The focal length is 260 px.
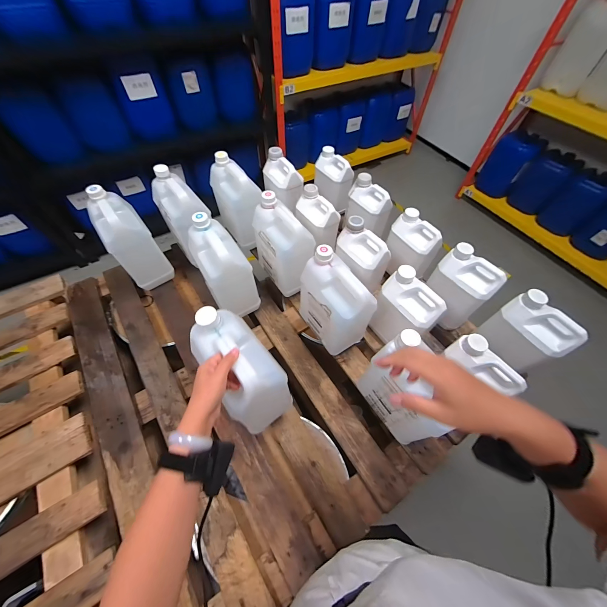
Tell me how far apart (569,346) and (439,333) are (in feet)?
1.264

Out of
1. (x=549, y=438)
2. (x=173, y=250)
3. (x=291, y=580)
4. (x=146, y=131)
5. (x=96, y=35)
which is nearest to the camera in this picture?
(x=549, y=438)

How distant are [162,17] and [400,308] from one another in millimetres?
1835

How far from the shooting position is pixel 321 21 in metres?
1.619

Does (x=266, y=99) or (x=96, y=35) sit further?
(x=266, y=99)

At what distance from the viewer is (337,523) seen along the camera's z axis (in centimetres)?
60.7

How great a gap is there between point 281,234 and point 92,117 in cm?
157.7

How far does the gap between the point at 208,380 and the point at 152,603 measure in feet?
0.750

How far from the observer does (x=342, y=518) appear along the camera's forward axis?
1.998 feet

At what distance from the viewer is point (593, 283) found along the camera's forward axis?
195.0 cm

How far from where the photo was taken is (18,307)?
952 millimetres

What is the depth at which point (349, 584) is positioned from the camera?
373 millimetres

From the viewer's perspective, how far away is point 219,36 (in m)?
1.473

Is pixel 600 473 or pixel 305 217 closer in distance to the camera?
pixel 600 473

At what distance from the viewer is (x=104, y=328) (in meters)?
0.855

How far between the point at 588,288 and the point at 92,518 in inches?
119.49

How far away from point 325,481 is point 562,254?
2389mm

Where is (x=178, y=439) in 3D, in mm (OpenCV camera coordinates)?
(-172, 187, 362)

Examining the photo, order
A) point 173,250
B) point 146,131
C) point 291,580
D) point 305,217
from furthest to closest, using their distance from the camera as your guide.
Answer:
point 146,131 > point 173,250 > point 305,217 > point 291,580

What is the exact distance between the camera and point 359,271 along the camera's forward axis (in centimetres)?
80.3

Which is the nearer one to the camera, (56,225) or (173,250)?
(173,250)

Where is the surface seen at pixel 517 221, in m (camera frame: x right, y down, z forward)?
(1.778, -0.678, 2.184)

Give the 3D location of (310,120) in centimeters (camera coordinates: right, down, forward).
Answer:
(5.4, -149.6, 215.2)
